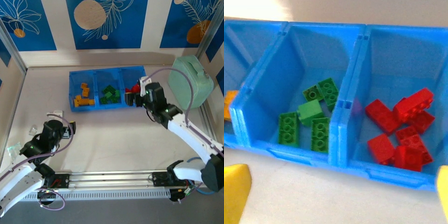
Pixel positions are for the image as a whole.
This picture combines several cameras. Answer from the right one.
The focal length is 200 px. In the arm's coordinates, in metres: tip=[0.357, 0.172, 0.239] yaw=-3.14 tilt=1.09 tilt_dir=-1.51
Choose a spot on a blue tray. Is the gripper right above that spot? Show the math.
Blue tray: at (339, 129)
Where the gripper would land: (360, 219)
Offset right in the picture ≈ -0.020 m
Offset up in the picture ≈ 0.086 m
Picture right, in the arm's axes = (cos(yaw), sin(yaw)) = (cos(-3.14), sin(-3.14)) = (-1.000, -0.002)
Picture up, in the arm's axes = (-sin(yaw), cos(yaw)) = (0.002, -1.000)
Move = offset right × picture right + offset up × picture up = -0.020 × (-1.000, -0.002) + 0.086 × (0.002, -1.000) = (0.020, -0.086) m
Target = tip + move = (0.357, 0.172) + (0.020, -0.086) = (0.377, 0.086) m
Length of the move = √(0.020² + (-0.086)²) = 0.088 m
Lined up (within 0.02 m)? 0.088 ≥ 0.02, so no
